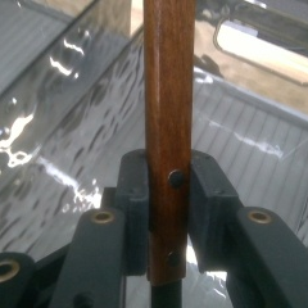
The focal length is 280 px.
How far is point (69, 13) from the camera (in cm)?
27.8
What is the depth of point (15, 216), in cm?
18.9
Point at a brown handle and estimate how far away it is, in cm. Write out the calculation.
Pixel: (167, 115)
Edge pixels: (146, 154), (190, 154)
Span in pixels = 190 - 146 = 44 px
Actual span ~ 1.3 cm
Distance from the camera = focal length * actual span / span in pixels = 280 * 1.3 / 44 = 8.3 cm
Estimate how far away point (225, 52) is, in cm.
23.0
